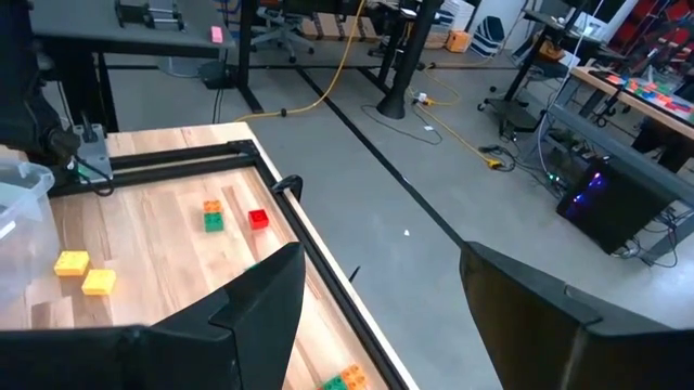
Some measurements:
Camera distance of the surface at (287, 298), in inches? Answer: 3.4 in
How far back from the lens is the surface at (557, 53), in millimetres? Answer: 3332 mm
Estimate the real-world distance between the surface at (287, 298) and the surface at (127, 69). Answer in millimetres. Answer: 3085 mm
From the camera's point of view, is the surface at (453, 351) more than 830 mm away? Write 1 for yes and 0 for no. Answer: 1
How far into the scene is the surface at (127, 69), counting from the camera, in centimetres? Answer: 253.4 cm
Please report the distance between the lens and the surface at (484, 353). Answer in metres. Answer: 1.587 m
